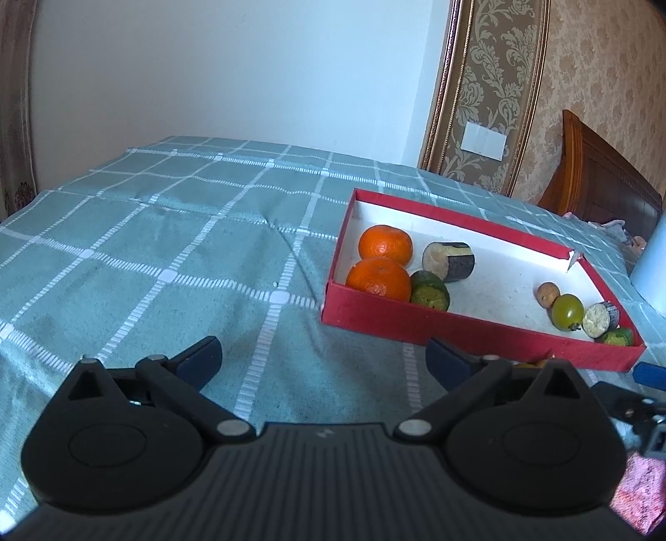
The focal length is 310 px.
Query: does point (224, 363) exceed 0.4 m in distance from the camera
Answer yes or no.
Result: no
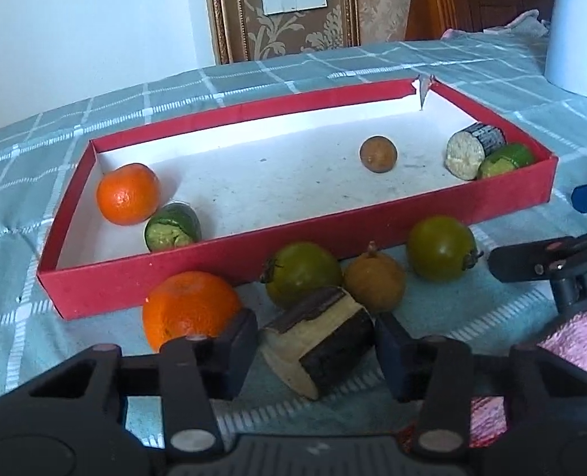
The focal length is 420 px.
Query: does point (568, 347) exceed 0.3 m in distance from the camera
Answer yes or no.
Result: no
